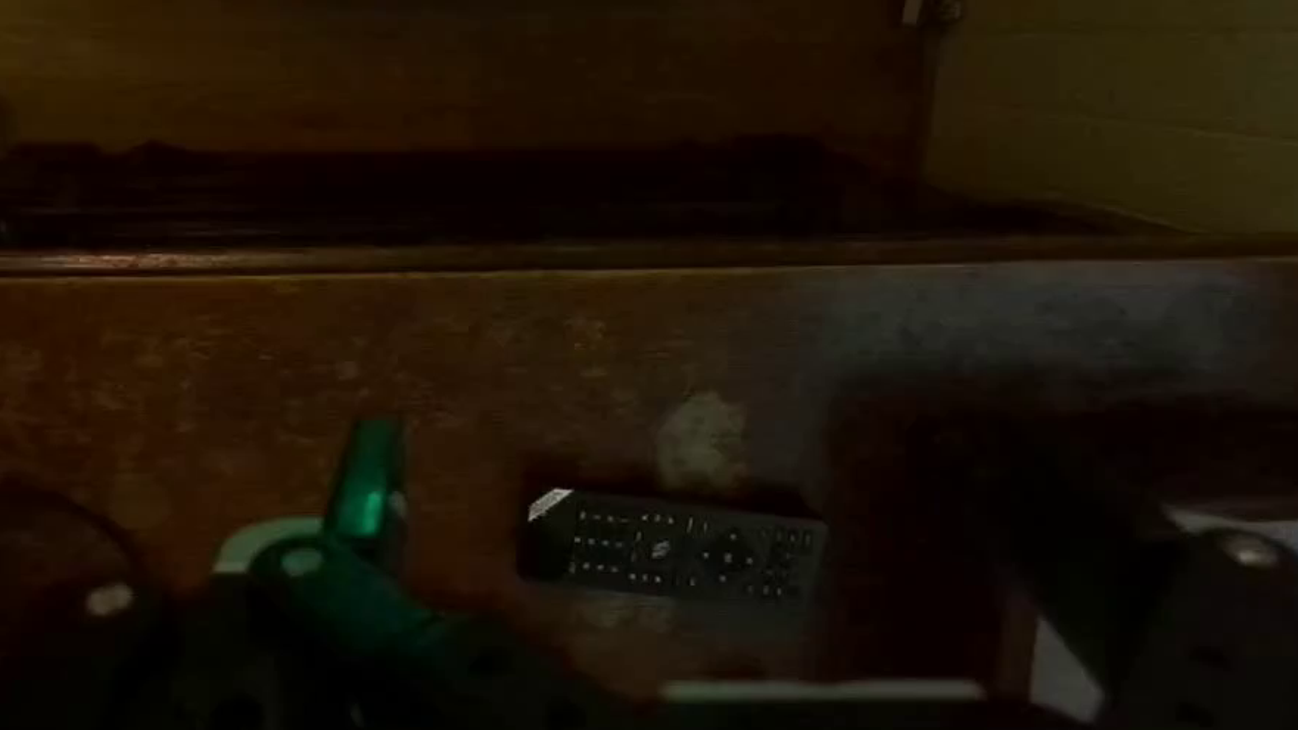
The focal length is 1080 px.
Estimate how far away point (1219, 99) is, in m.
0.875
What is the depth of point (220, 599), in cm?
11.8
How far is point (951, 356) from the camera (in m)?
0.573
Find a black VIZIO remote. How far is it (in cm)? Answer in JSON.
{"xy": [632, 544], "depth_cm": 56.8}
